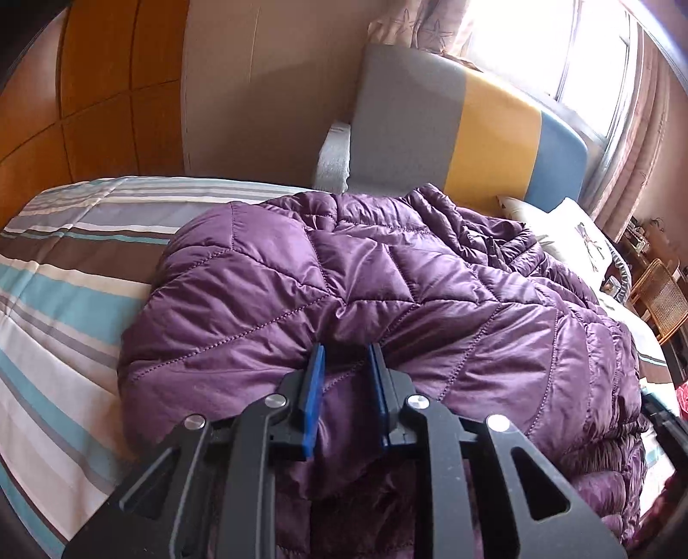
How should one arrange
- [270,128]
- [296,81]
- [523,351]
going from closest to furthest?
[523,351]
[296,81]
[270,128]

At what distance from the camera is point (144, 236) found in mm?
210

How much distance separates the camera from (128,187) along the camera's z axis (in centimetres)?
27.8

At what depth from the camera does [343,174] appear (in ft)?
1.621

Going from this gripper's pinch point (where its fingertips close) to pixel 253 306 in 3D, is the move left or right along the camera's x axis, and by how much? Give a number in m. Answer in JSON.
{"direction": "left", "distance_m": 0.042}

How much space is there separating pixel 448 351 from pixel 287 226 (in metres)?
0.120

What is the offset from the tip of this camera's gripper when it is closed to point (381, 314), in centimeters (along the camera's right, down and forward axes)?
(2.0, -2.0, 0.3)

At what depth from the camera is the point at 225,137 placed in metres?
1.144

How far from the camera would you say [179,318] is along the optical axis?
0.108 meters

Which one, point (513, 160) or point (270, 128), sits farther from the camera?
point (270, 128)

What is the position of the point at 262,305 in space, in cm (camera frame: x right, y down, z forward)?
(-3.9, 0.9, 12.3)

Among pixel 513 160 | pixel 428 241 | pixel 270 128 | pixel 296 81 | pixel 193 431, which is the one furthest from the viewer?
pixel 270 128

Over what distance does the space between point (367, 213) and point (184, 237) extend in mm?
146

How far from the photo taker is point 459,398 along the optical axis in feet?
0.324

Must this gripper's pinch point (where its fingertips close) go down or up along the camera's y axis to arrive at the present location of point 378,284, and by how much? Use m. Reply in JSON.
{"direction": "up", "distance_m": 0.036}

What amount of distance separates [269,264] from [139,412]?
0.101m

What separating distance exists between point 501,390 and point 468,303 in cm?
5.5

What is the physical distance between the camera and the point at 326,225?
7.65 inches

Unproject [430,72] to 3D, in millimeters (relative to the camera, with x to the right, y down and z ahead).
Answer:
(308, -753, 660)

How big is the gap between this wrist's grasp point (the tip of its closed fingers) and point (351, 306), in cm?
2.6

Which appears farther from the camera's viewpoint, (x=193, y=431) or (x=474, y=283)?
(x=474, y=283)

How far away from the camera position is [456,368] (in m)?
0.111

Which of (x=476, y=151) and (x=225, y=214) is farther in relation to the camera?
(x=476, y=151)

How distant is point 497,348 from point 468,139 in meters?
0.950

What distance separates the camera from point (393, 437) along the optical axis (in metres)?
0.066

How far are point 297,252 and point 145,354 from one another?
10.0 centimetres

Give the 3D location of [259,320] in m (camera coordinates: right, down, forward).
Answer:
(-0.040, 0.016, 0.120)
